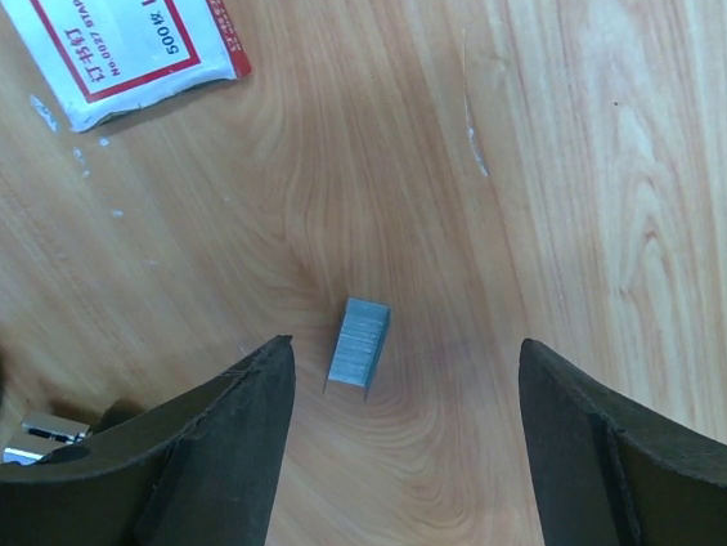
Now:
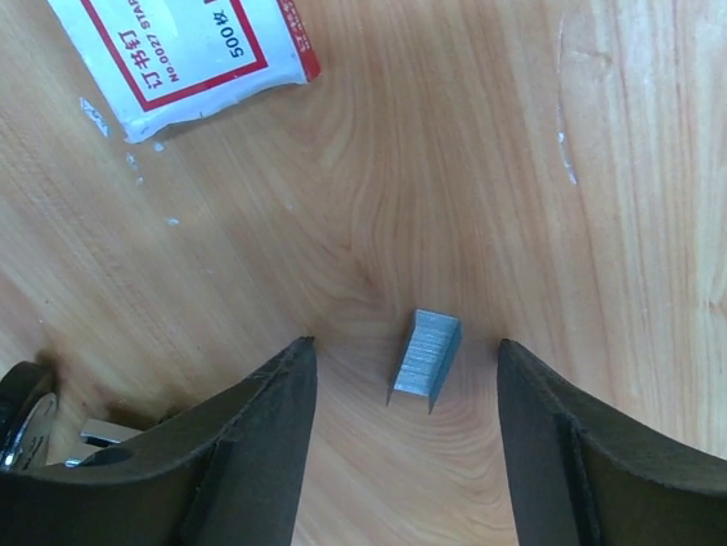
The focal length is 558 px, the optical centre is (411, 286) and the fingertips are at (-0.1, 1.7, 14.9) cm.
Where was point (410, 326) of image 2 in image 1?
[341, 315]
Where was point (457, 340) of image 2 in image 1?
[386, 328]
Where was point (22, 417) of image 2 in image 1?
out of view
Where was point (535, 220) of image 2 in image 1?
[454, 211]
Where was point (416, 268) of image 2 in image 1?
[346, 257]
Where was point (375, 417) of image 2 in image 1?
[313, 409]
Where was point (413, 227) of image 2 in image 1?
[342, 217]
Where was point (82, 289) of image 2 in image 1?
[29, 281]
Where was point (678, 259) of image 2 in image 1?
[587, 247]
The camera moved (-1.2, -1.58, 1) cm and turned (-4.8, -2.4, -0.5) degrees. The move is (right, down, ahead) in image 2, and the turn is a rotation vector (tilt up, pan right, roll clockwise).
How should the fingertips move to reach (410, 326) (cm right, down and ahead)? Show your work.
Match in image 1: (341, 315)
Lens distortion: small
Without the rotation = (341, 315) rotated by (4.8, 2.4, 0.5) degrees = (365, 268)
Shift in y = 268 - 326 = -58 px
Pixels from centre = 268 - 286 = -18 px
Depth = (focal length · move down - pixels from centre · move ahead) / shift = (558 · (-1.58) - (-18) · 1) / (-58) = (-881.64 - (-18)) / (-58) = -863.64 / (-58) = 14.9 cm
Right of the camera = (x - centre x) · depth / focal length = (410 - 411) · 14.9 / 558 = 0.0 cm
Down from the camera = (y - centre y) · depth / focal length = (326 - 286) · 14.9 / 558 = 1.1 cm
From the fingertips = (right, down, depth) - fingertips = (0.0, 1.1, 14.9) - (-0.1, 1.7, 14.9) = (0.1, -0.6, 0.0) cm
Between the fingers? yes
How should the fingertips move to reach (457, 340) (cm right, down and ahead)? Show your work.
Match in image 1: (386, 328)
Lens distortion: small
Without the rotation = (386, 328) rotated by (4.8, 2.4, 0.5) degrees = (409, 281)
Shift in y = 281 - 340 = -59 px
Pixels from centre = 281 - 286 = -5 px
Depth = (focal length · move down - pixels from centre · move ahead) / shift = (558 · (-1.58) - (-5) · 1) / (-59) = (-881.64 - (-5)) / (-59) = -876.64 / (-59) = 14.9 cm
Right of the camera = (x - centre x) · depth / focal length = (457 - 411) · 14.9 / 558 = 1.2 cm
Down from the camera = (y - centre y) · depth / focal length = (340 - 286) · 14.9 / 558 = 1.4 cm
From the fingertips = (right, down, depth) - fingertips = (1.2, 1.4, 14.9) - (-0.1, 1.7, 14.9) = (1.3, -0.3, 0.0) cm
Between the fingers? yes
